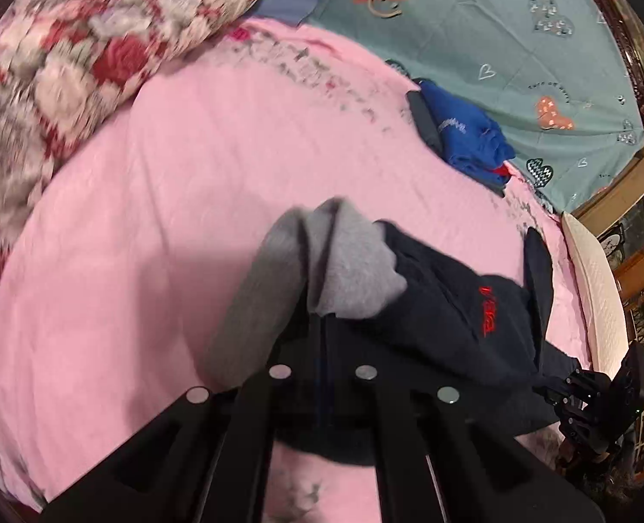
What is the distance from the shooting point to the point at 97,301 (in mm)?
113

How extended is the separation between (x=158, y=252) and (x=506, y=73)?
783 millimetres

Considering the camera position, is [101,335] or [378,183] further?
[378,183]

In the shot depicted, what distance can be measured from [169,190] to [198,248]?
5.4cm

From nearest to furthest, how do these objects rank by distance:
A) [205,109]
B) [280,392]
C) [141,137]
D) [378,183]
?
[280,392] → [141,137] → [205,109] → [378,183]

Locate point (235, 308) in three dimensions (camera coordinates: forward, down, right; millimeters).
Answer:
(138, 26, -47)

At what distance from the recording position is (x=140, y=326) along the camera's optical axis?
12.2cm

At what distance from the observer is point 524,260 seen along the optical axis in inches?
15.72

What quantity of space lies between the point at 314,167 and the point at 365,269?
5.95 inches

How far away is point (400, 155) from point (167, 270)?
318 millimetres

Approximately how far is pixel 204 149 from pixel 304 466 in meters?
0.25

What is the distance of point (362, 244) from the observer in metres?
0.14

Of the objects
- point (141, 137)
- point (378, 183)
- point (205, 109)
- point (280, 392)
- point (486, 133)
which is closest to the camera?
point (280, 392)

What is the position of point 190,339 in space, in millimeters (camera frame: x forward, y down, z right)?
(133, 45, -74)

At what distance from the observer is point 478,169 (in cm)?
40.8

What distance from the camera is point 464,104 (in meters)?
0.39

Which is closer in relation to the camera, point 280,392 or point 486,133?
point 280,392

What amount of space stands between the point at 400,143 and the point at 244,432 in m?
0.39

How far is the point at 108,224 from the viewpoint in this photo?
0.440ft

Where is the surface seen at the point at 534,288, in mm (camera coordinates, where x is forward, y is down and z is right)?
(332, 47, 351)

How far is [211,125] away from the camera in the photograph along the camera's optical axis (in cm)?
21.3

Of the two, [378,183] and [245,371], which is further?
[378,183]

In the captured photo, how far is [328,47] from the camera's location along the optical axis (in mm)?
400
